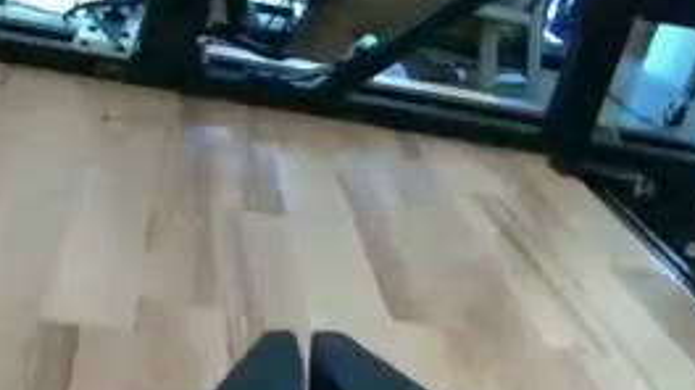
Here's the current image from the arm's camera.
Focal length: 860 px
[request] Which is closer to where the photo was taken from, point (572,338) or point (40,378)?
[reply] point (40,378)
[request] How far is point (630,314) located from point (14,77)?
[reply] 20.5 inches
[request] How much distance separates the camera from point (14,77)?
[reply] 28.0 inches
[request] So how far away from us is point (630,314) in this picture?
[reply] 23.0 inches
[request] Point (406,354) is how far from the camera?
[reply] 18.1 inches
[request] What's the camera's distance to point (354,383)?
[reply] 3.5 inches
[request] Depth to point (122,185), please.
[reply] 22.0 inches
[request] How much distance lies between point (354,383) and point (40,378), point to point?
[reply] 12.0 inches
